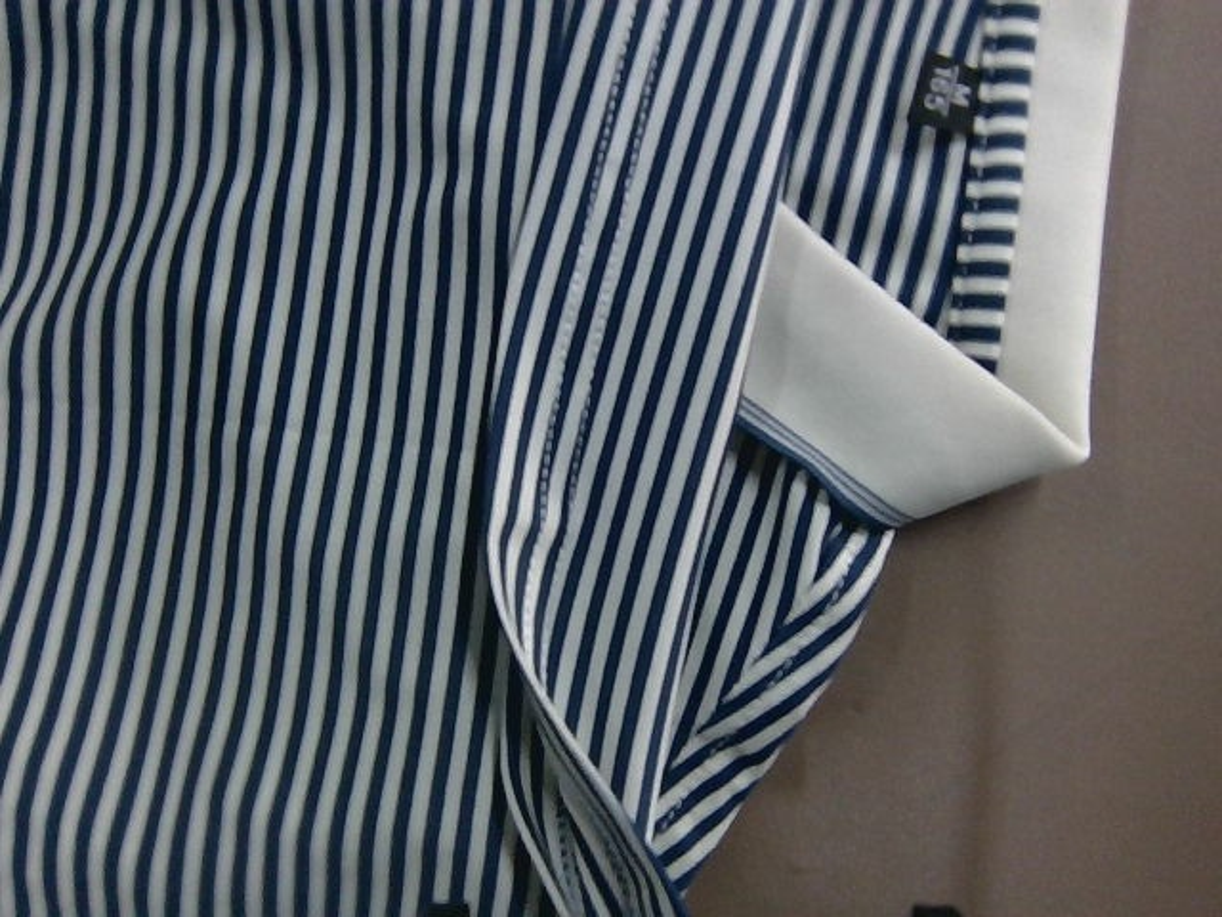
To get to the small dark tag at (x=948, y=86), what vertical direction in the photo does the shirt at (x=489, y=371) need to move in? Answer: Up.
The gripper's maximum opening is 0.03 m. Is the small dark tag too wide to go between the fingers? Answer: Nope.
The small dark tag stays where it is. Does the shirt at (x=489, y=371) need to be moved left or right to reach it? Answer: Right.
